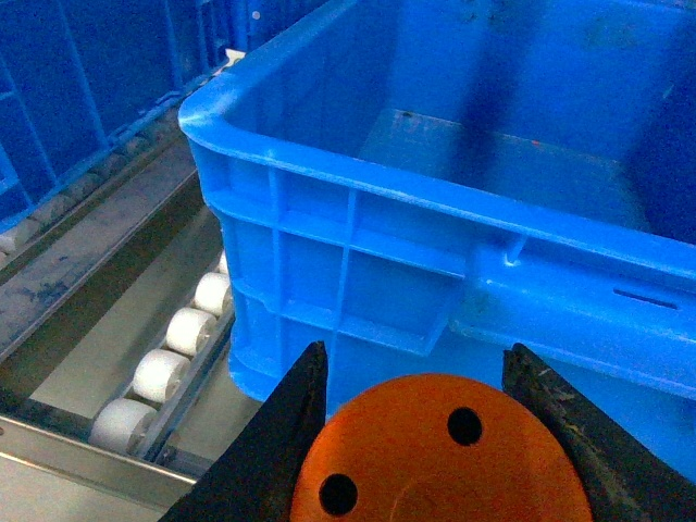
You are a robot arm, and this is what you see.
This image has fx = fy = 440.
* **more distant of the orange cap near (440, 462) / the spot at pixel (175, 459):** spot at pixel (175, 459)
